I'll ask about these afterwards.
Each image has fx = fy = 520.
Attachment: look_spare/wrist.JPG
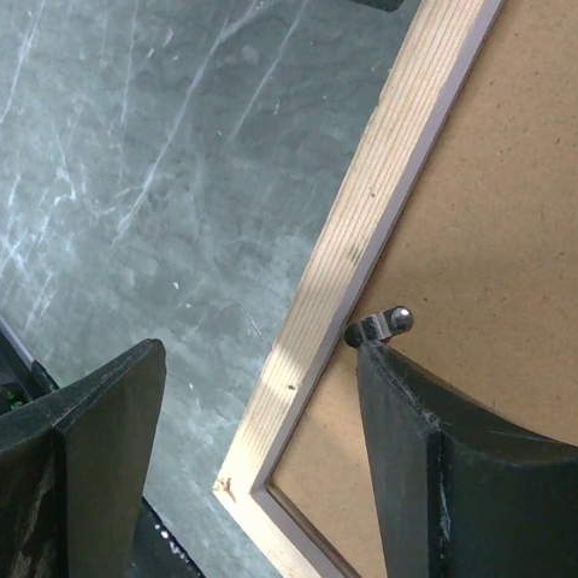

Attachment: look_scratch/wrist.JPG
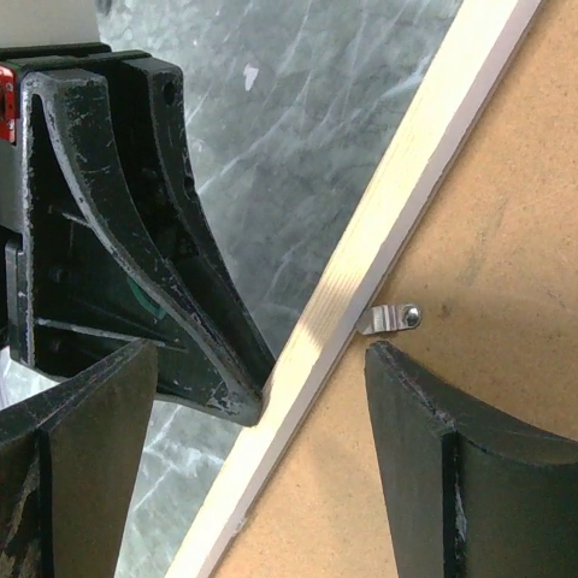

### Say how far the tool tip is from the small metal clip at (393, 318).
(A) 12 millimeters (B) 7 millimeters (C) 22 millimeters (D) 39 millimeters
D

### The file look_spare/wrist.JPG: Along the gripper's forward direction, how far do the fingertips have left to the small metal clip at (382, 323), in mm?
6 millimeters

